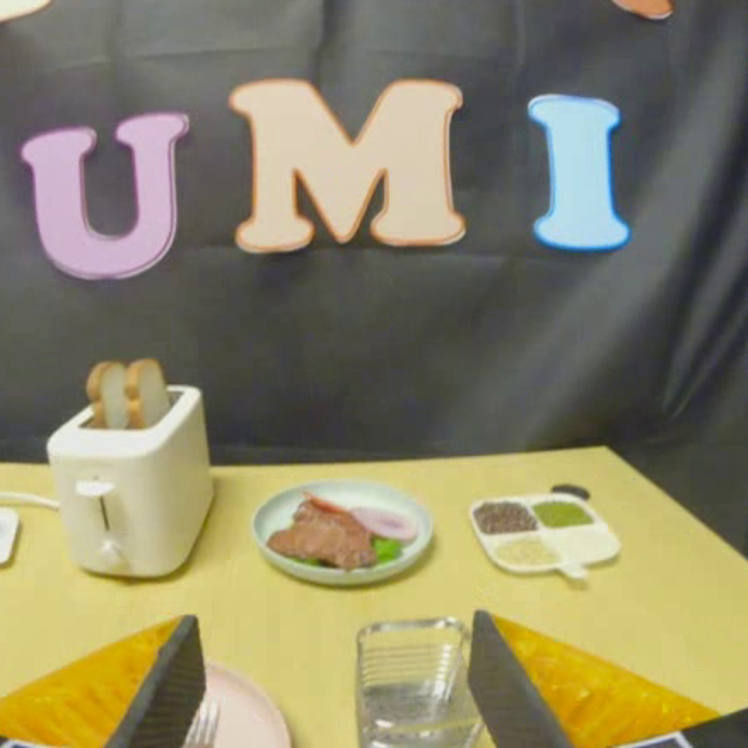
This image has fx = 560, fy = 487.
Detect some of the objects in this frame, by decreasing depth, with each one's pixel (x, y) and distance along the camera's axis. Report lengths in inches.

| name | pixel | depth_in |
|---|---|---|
| colorful letter | [581, 216] | 32.1 |
| colorful letter | [67, 238] | 31.8 |
| colorful letter | [402, 147] | 31.0 |
| bread slice | [147, 402] | 23.4 |
| bread slice | [106, 381] | 22.7 |
| plate of food | [344, 531] | 22.6 |
| white divided sauce dish | [567, 552] | 22.2 |
| white toaster | [134, 502] | 19.8 |

